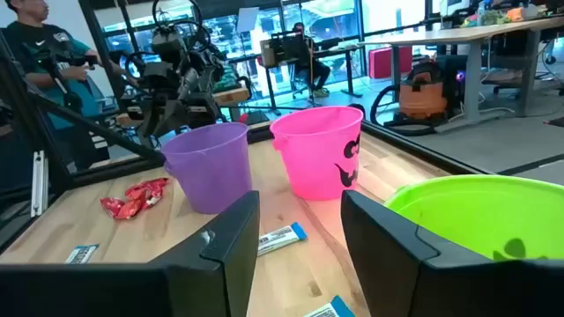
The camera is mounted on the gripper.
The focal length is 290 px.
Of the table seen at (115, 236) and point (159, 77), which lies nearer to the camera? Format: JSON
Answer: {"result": "table seen at (115, 236)"}
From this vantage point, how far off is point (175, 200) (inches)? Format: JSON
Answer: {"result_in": 21.2}
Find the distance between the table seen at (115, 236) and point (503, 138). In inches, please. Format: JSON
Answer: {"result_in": 113.5}
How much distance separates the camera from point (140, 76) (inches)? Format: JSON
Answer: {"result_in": 21.6}
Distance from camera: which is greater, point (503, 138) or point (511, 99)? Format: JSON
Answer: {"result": "point (511, 99)"}
